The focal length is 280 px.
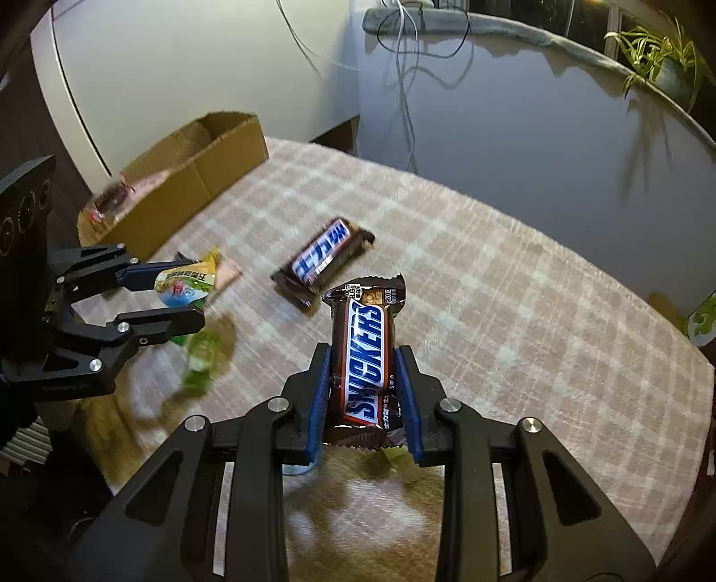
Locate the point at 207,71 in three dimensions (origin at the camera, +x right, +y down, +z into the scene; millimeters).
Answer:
(-261, -362, 312)

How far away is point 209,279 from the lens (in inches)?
5.76

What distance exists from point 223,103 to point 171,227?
29.8 cm

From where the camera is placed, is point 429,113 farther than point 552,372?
Yes

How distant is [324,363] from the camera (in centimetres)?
10.2

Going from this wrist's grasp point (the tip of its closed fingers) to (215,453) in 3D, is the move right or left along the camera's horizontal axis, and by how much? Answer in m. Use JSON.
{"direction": "left", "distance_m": 0.043}

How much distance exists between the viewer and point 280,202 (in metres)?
0.262

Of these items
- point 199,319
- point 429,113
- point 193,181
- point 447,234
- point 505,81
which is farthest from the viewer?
point 429,113

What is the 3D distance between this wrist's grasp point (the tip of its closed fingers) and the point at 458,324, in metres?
0.079

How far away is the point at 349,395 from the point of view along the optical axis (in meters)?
0.099

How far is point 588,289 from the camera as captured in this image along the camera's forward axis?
17.5 cm

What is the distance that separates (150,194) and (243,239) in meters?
0.117

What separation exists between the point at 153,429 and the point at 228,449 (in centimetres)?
14.7

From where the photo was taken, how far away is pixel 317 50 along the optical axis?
1.481 ft

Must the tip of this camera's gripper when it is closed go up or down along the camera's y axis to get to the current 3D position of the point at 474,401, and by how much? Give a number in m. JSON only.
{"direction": "down", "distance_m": 0.035}

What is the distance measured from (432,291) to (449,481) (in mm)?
148

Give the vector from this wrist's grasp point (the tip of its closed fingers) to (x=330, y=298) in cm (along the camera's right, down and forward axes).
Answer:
(-1.5, -2.9, 0.2)

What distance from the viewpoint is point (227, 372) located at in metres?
0.166

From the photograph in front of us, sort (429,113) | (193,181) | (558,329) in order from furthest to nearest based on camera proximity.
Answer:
(429,113) → (193,181) → (558,329)

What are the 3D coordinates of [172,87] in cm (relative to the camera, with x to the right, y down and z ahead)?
(-30.3, -31.6, 28.0)

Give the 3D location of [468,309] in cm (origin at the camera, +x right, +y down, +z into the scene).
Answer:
(7.5, 1.9, 17.9)

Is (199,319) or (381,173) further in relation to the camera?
(381,173)

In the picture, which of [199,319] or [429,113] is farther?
[429,113]

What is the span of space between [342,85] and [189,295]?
683 millimetres

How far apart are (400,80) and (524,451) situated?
2.399 ft

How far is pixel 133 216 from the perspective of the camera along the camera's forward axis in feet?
0.653

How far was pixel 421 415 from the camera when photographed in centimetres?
7.5
